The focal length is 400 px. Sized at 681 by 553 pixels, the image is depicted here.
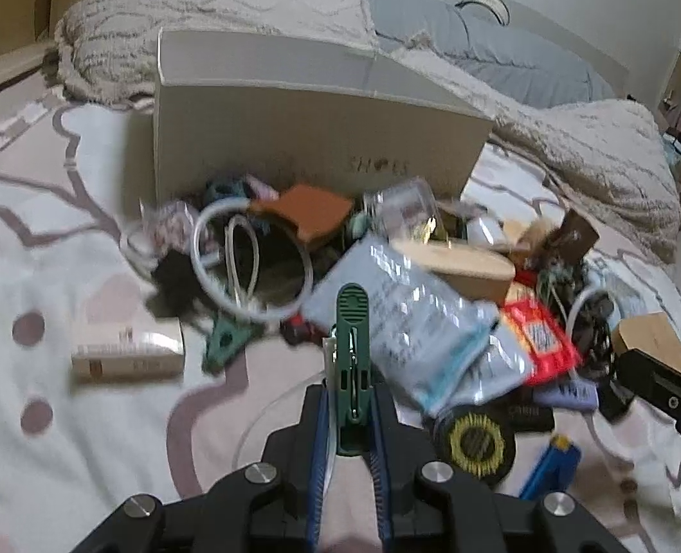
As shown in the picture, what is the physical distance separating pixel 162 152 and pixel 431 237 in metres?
0.206

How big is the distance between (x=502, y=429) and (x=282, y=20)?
2.448ft

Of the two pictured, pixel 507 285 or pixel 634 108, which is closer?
pixel 507 285

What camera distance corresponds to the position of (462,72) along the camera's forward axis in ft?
2.473

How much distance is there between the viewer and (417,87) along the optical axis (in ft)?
1.463

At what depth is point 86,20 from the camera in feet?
1.417

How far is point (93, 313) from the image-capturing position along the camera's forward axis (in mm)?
185

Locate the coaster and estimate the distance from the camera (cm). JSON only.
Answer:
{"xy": [654, 335], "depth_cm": 15.8}

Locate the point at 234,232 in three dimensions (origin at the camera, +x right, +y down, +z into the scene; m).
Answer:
(-0.067, -0.028, 0.244)

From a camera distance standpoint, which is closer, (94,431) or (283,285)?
(94,431)

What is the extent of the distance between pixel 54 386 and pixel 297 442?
14.1 cm

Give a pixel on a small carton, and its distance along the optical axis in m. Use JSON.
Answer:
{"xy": [127, 357], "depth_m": 0.156}

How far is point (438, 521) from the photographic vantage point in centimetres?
6.3

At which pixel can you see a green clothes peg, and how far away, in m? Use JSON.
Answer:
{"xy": [350, 351], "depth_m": 0.116}

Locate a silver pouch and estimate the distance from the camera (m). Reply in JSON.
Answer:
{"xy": [413, 332], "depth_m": 0.213}

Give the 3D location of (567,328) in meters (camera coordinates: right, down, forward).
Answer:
(0.160, 0.035, 0.245)

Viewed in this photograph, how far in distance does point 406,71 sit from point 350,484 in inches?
18.61

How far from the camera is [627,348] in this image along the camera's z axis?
0.148 metres

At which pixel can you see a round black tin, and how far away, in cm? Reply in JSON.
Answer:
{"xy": [474, 444], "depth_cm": 17.2}

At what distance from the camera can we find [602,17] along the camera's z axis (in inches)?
39.72

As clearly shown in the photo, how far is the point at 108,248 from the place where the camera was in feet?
0.737

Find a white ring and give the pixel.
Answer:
(253, 267)

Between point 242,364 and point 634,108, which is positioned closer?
point 242,364
